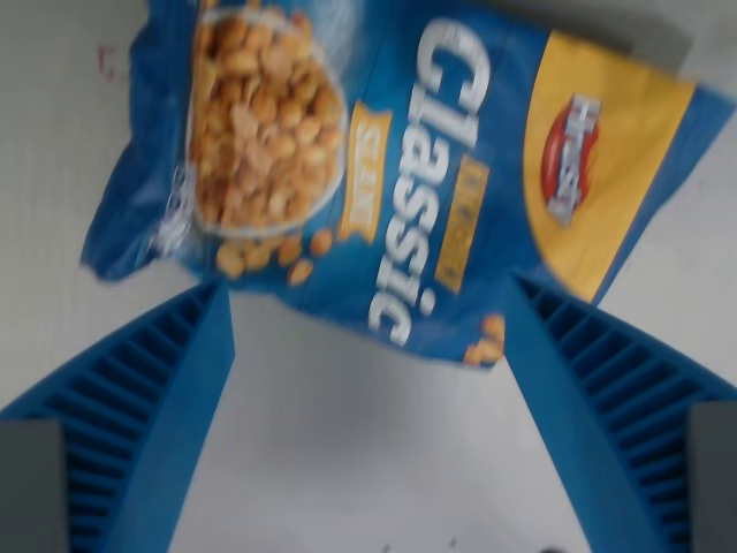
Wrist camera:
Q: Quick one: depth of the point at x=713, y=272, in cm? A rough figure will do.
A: 32
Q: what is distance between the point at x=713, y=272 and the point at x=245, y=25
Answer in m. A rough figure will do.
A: 0.23
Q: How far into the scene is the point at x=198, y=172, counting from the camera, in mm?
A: 273
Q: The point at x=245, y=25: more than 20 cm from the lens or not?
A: Yes.
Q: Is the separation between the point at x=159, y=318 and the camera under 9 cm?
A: No.
